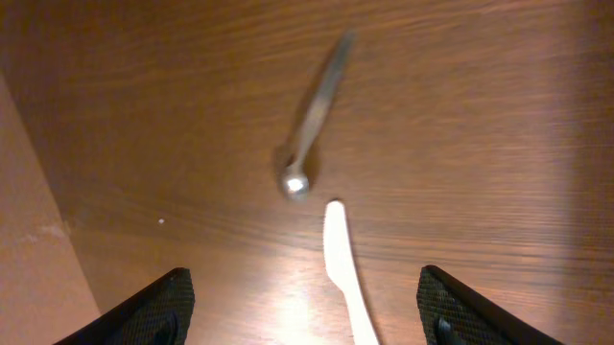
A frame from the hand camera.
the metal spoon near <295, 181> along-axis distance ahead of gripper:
15 centimeters
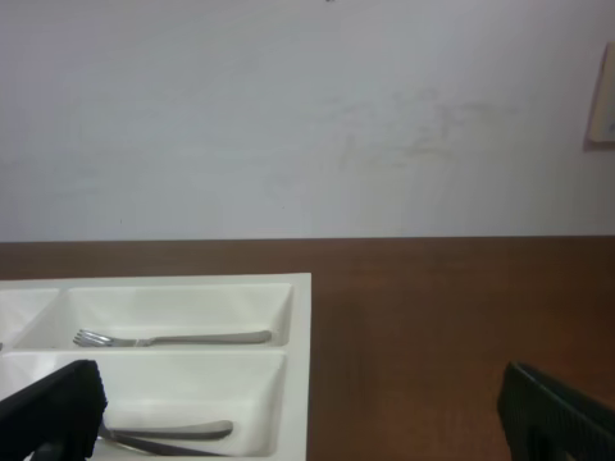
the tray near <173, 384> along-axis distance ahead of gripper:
19 centimeters
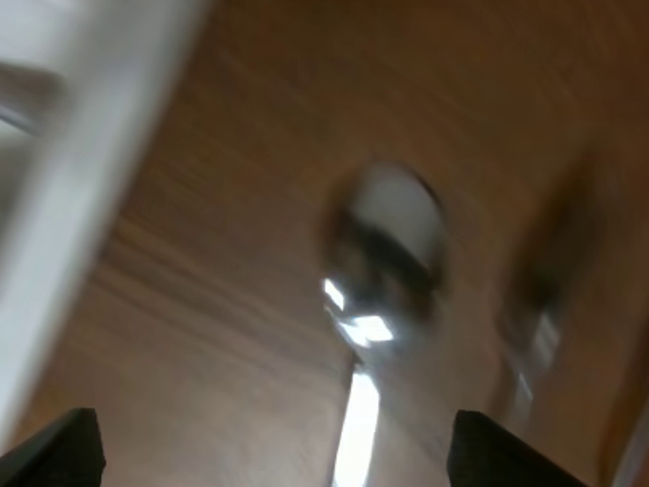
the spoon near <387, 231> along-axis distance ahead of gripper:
10 centimeters
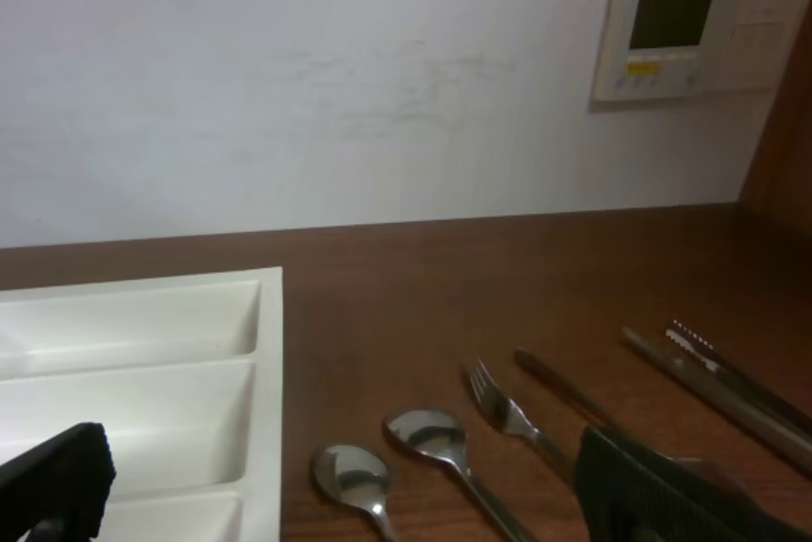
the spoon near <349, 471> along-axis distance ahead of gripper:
15 centimeters
